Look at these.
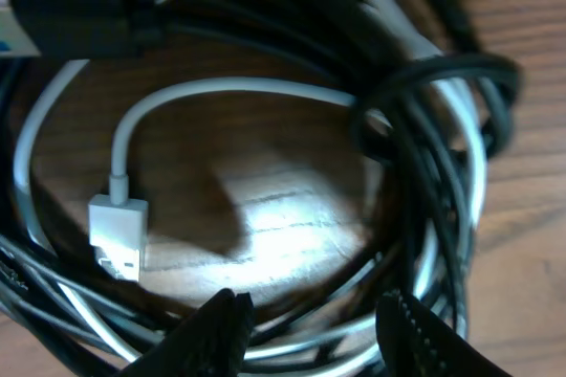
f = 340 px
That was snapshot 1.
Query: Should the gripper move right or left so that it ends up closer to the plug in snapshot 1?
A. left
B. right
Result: A.
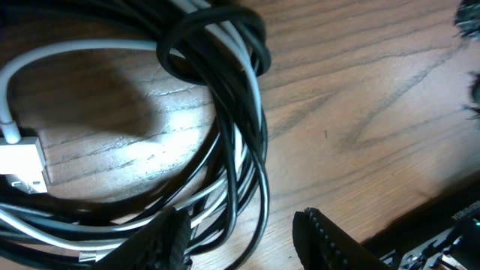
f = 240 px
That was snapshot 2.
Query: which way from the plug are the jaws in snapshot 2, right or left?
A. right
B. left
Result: A.
